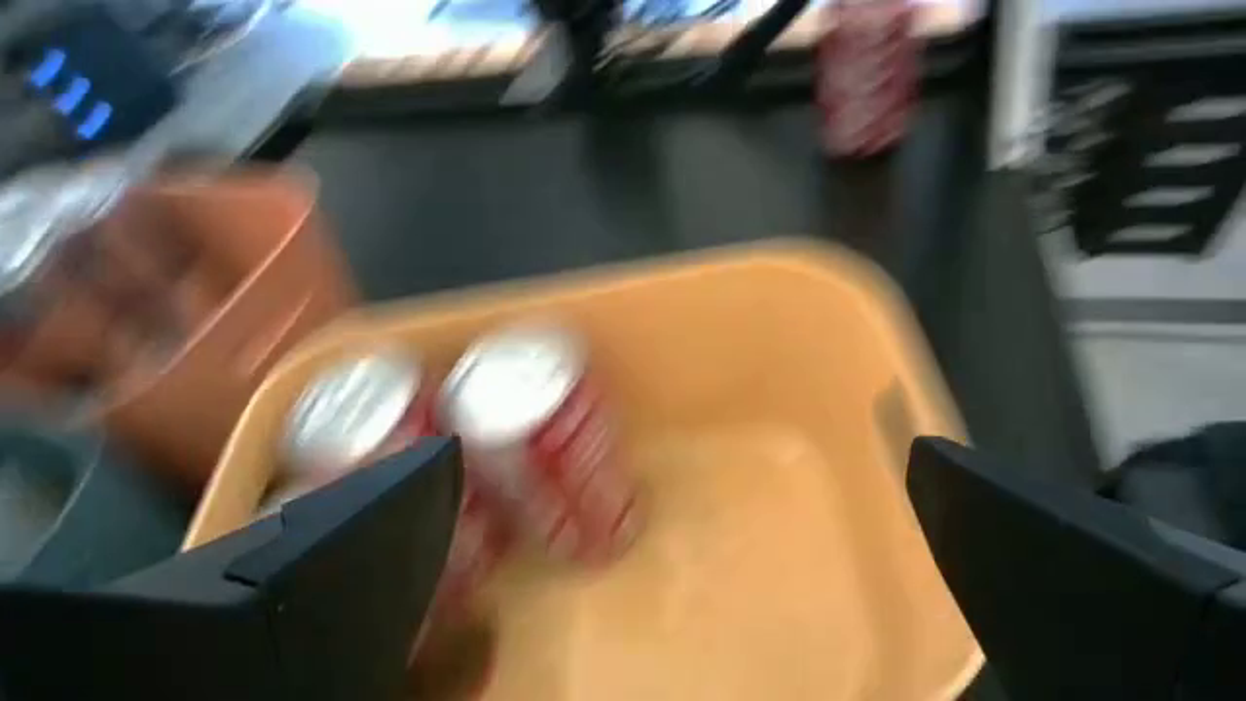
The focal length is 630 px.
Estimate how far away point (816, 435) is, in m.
0.324
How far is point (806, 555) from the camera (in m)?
0.307
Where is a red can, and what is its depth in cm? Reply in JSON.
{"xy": [867, 47], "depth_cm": 43.9}
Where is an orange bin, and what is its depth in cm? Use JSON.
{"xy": [771, 596], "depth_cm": 29.8}
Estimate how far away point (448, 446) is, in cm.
10.1
